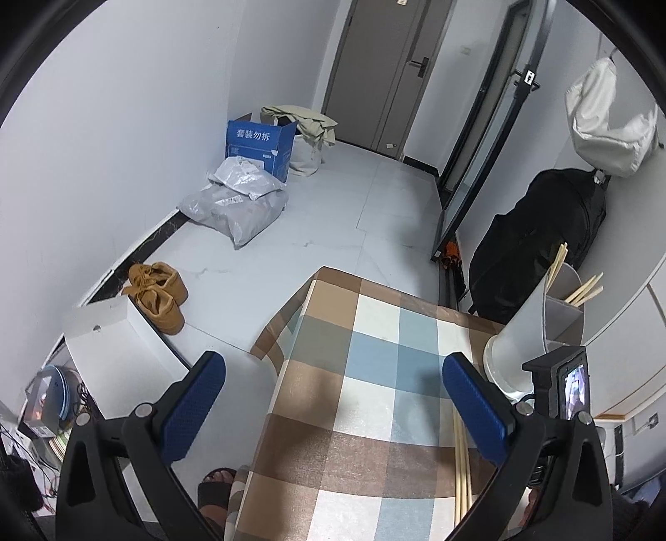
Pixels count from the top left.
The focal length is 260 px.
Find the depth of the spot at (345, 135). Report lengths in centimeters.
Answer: 211.7 centimeters
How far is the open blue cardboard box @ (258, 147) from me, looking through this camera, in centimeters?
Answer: 100.7 centimeters
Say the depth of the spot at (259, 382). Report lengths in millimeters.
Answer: 614 millimeters
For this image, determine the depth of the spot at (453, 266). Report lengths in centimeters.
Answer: 107.3 centimeters
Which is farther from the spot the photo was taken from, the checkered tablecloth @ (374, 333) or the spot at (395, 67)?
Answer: the spot at (395, 67)
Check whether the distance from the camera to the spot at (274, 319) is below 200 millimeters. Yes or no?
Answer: no
